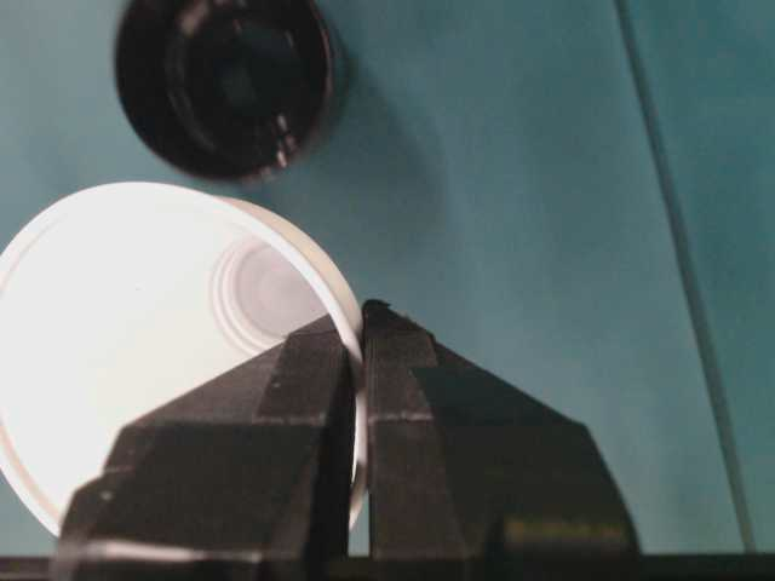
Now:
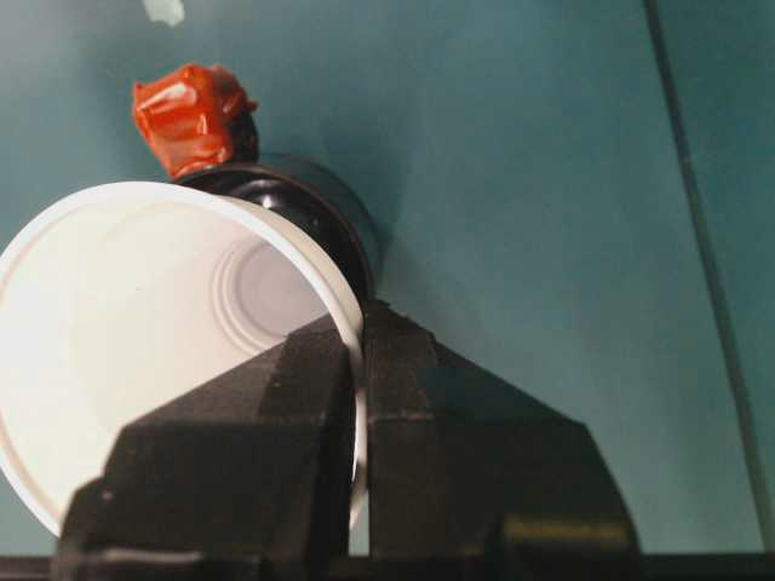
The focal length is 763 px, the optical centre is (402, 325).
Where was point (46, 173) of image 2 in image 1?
[63, 22]
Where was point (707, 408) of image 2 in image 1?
[646, 224]
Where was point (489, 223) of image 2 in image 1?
[446, 57]
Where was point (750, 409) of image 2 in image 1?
[684, 225]
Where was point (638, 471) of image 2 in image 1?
[587, 285]
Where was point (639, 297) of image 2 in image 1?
[580, 121]
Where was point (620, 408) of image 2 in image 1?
[568, 225]
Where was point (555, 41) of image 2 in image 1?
out of view
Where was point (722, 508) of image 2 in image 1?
[664, 320]
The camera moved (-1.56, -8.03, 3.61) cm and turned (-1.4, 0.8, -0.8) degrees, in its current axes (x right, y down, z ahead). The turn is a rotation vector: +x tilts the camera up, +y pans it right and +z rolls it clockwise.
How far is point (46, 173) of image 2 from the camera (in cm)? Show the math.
Same point in image 1: (63, 22)
Lens distortion: small
Without the rotation = (63, 22) rotated by (1.4, -0.8, 0.8) degrees = (51, -7)
Disparity in y = -7 - 173 = -180 px
Pixels from centre = -7 - 325 = -332 px
Depth = (focal length · move down - pixels from centre · move ahead) / disparity = (763 · (-8.03) - (-332) · 3.61) / (-180) = (-6126.89 - (-1198.52)) / (-180) = -4928.37 / (-180) = 27.4 cm
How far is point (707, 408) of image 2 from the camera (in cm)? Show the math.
Same point in image 1: (646, 224)
Lens distortion: small
Without the rotation = (646, 224) rotated by (1.4, -0.8, 0.8) degrees = (637, 209)
Disparity in y = 209 - 408 = -199 px
Pixels from centre = 209 - 325 = -116 px
Depth = (focal length · move down - pixels from centre · move ahead) / disparity = (763 · (-8.03) - (-116) · 3.61) / (-199) = (-6126.89 - (-418.76)) / (-199) = -5708.13 / (-199) = 28.7 cm
